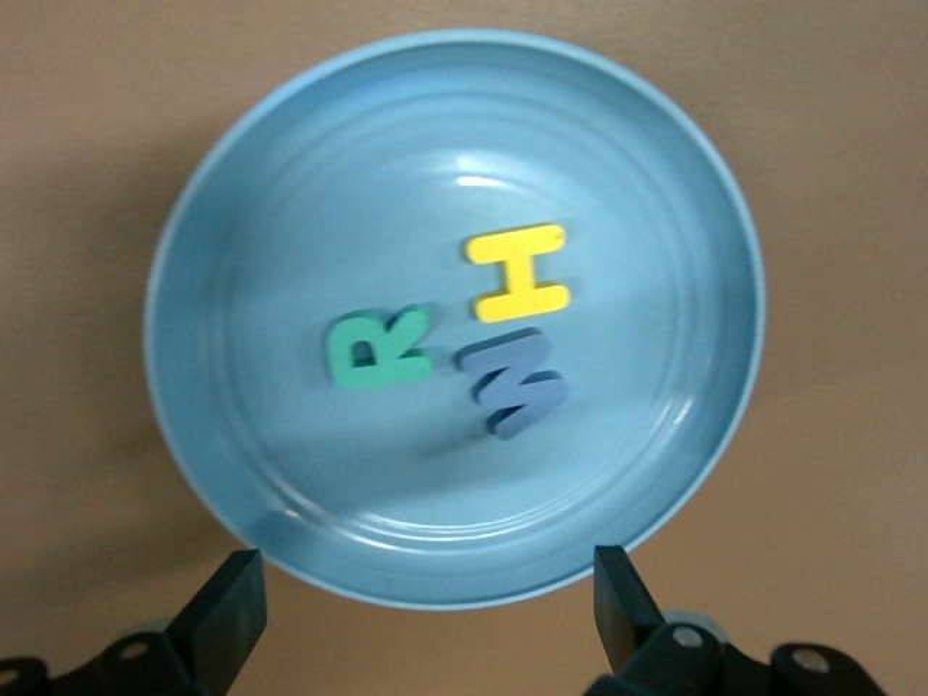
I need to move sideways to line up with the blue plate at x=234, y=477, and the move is 7 centimeters to the left.
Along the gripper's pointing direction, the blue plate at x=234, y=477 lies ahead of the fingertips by 3 centimeters.
